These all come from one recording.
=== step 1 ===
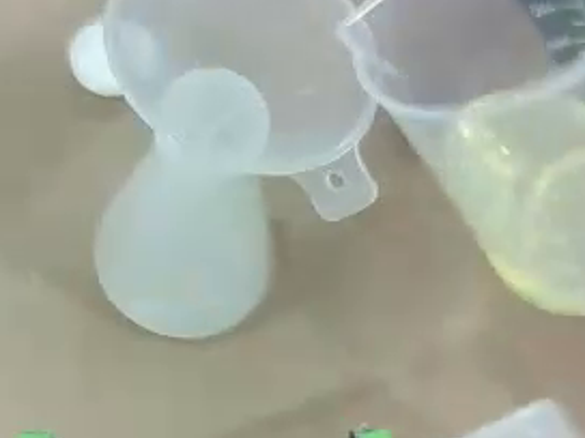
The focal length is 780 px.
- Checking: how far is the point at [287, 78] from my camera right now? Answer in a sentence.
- The photo places the point at [287, 78] at a depth of 30.8 centimetres.
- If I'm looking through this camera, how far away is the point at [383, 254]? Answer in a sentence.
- The camera's distance to the point at [383, 254] comes out to 49.4 centimetres.
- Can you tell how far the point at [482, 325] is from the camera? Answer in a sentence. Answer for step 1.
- In camera coordinates, the point at [482, 325] has a depth of 48.9 centimetres.
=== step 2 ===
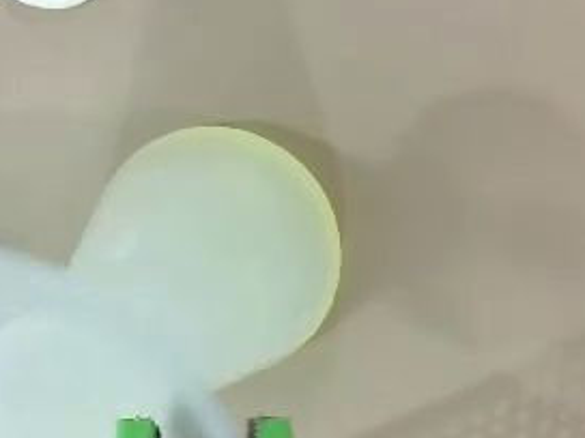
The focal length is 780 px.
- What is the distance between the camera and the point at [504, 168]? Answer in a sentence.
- The point at [504, 168] lies at roughly 31.3 centimetres from the camera.
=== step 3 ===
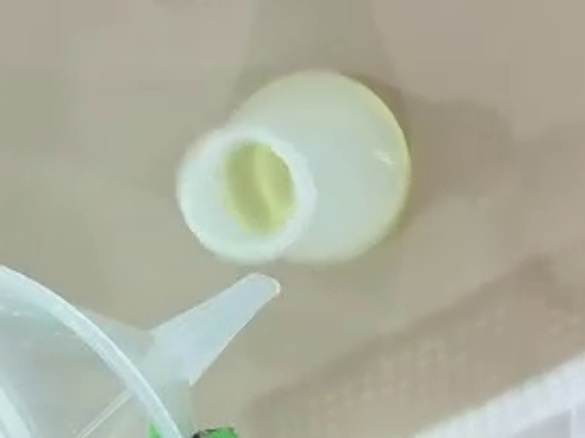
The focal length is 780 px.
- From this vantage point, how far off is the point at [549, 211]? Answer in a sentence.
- From where the picture was taken, the point at [549, 211] is about 41.8 centimetres away.
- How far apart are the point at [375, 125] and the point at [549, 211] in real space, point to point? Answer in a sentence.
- Between the point at [375, 125] and the point at [549, 211], the distance is 10.9 centimetres.
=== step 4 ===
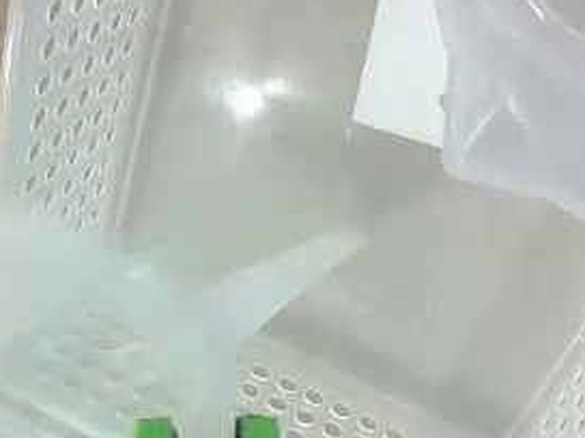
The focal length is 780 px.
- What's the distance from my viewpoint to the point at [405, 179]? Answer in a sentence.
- The camera is separated from the point at [405, 179] by 27.3 centimetres.
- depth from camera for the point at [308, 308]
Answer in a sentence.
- The distance between the lens and the point at [308, 308] is 31.0 centimetres.
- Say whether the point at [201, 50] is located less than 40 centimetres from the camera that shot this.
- yep
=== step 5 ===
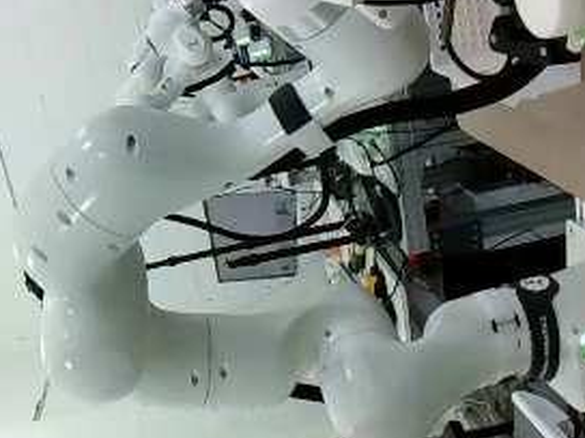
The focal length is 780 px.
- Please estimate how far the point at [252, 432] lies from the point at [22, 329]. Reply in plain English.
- Straight-line distance, the point at [252, 432] to the point at [22, 329]: 168.6 centimetres.
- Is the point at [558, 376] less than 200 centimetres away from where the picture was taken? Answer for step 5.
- yep
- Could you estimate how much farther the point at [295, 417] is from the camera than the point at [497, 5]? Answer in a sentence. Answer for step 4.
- The depth of the point at [295, 417] exceeds that of the point at [497, 5] by 6.4 centimetres.
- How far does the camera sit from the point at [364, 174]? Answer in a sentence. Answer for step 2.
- The camera sees the point at [364, 174] at a depth of 32.0 centimetres.
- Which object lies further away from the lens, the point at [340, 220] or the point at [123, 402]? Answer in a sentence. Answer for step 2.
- Comparing how far the point at [340, 220] and the point at [123, 402] are from the camera, the farther is the point at [340, 220].
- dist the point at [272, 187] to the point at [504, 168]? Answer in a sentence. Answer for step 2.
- The real-world distance between the point at [272, 187] and the point at [504, 168] is approximately 9.6 centimetres.
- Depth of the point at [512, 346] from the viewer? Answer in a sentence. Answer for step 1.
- The point at [512, 346] appears at a camera distance of 48.8 centimetres.
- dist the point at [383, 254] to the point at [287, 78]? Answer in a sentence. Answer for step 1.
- A string stretched from the point at [383, 254] to the point at [287, 78] would measure 21.0 centimetres.
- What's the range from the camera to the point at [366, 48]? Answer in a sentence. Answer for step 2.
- The point at [366, 48] lies at roughly 31.1 centimetres from the camera.
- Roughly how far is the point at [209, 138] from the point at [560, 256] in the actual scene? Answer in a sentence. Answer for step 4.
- The actual distance between the point at [209, 138] and the point at [560, 256] is close to 13.5 centimetres.
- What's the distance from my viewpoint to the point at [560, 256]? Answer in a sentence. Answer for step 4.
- The estimated depth of the point at [560, 256] from the camera is 26.7 centimetres.
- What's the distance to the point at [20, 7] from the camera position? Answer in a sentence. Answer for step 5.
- Looking through the camera, the point at [20, 7] is about 411.7 centimetres away.
